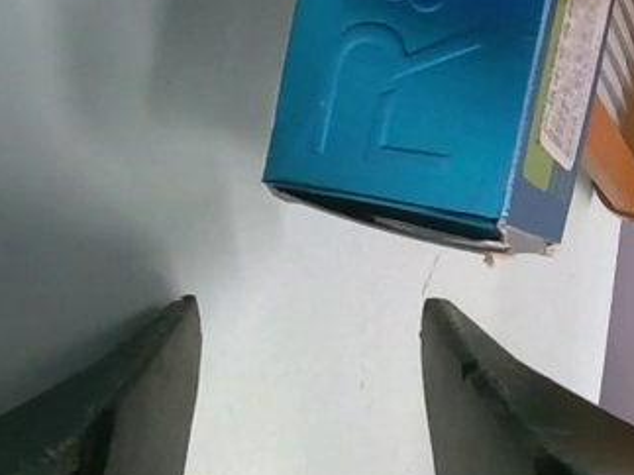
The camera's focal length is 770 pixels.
### So how far away from us is the surface at (195, 140) in this picture, in cm? Round it. Just the number.
14

### In terms of depth, which comes first from the camera: the surface at (633, 152) or the surface at (521, 421)?
surface at (521, 421)

### Say the depth of the surface at (489, 328). [cm] Round it. Just the number.
31

### From the camera, how far is the surface at (18, 377), in cm? Round it. Just the number.
12

